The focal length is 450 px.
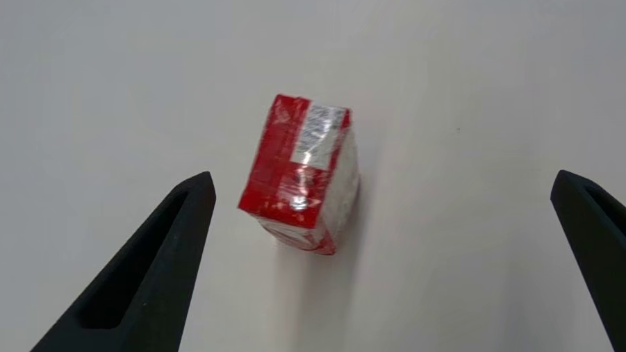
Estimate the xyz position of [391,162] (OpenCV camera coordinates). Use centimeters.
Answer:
(4.4, -0.8, 24.7)

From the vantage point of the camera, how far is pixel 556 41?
0.254 metres

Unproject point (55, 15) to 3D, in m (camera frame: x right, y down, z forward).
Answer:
(-0.163, -0.101, 0.307)

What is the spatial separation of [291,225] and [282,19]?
16.6 cm

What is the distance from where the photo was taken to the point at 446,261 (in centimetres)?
22.7

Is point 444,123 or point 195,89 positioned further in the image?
point 195,89

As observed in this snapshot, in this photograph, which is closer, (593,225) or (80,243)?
(593,225)

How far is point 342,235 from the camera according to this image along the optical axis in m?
0.239

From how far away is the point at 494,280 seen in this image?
0.221m

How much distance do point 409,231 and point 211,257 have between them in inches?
4.25

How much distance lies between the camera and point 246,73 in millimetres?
276

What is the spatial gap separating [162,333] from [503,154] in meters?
0.208

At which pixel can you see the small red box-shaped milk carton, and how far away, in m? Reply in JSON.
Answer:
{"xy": [301, 173], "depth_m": 0.164}

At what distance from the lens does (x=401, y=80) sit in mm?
260

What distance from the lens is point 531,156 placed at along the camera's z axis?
0.236m

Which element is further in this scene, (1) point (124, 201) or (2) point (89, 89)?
(2) point (89, 89)

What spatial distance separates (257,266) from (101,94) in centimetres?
14.5

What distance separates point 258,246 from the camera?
0.244 m
